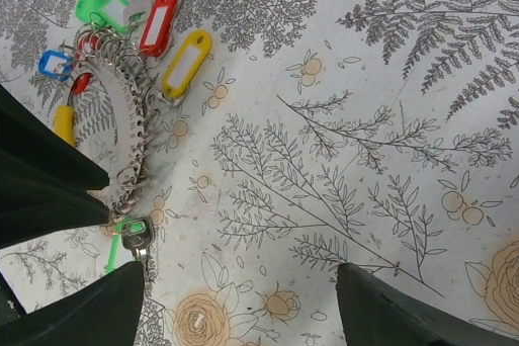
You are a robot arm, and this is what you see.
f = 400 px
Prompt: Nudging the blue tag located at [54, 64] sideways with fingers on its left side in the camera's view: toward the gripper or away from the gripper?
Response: toward the gripper

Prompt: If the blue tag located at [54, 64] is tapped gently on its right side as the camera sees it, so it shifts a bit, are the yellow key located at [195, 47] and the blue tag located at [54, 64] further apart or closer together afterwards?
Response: further apart

